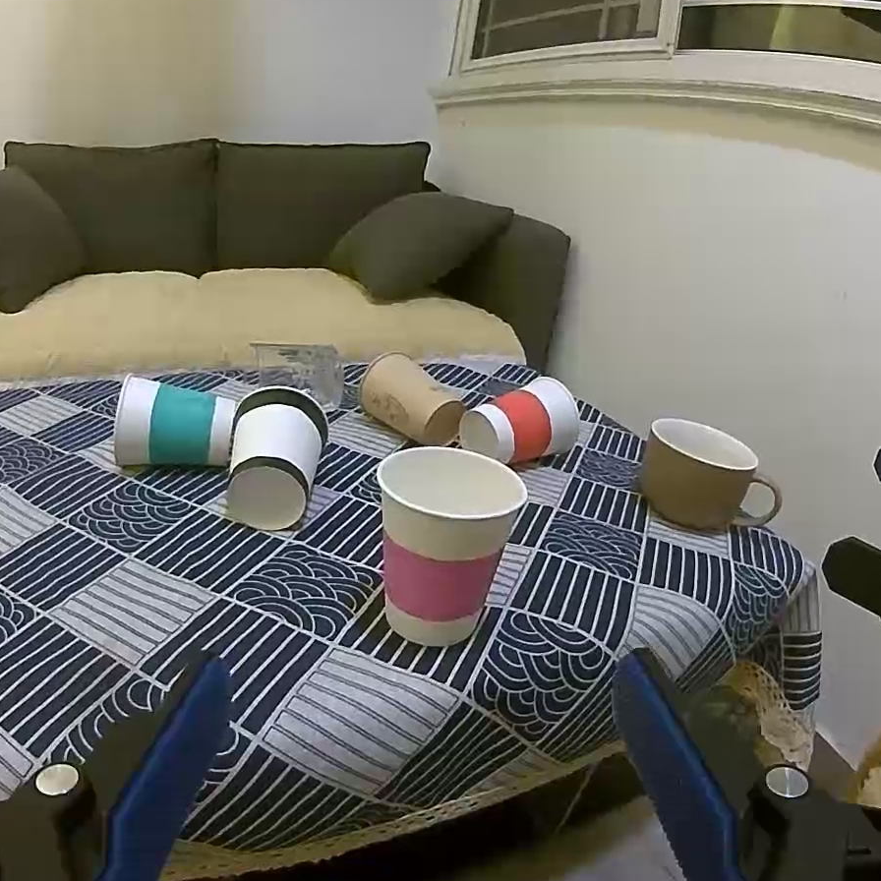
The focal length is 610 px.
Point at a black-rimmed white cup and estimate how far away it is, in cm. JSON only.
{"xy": [277, 432], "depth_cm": 40.8}
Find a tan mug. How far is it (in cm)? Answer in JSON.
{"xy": [698, 471], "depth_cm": 45.5}
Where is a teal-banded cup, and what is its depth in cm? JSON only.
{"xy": [163, 423], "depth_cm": 42.8}
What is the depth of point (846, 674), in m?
0.695
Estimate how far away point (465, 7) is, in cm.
128.3
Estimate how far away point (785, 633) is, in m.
0.481
